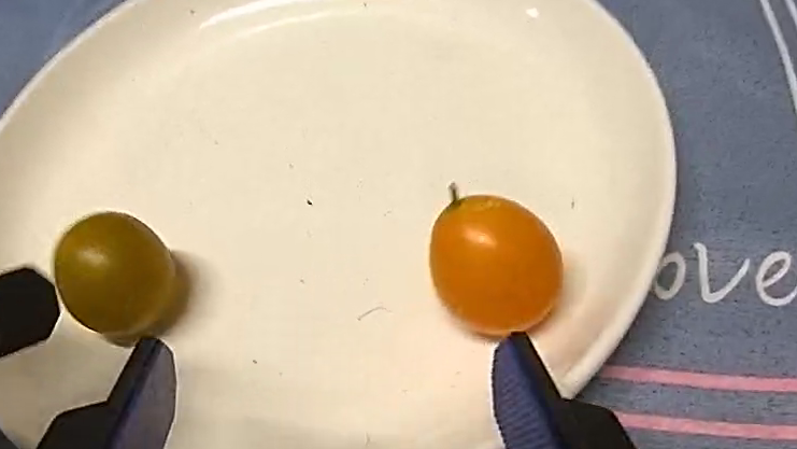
The segment joining the white plate @ (284, 106) and the round orange @ (494, 251) has a length of 12.8 cm.
The estimated width of the round orange is 3.6 cm.
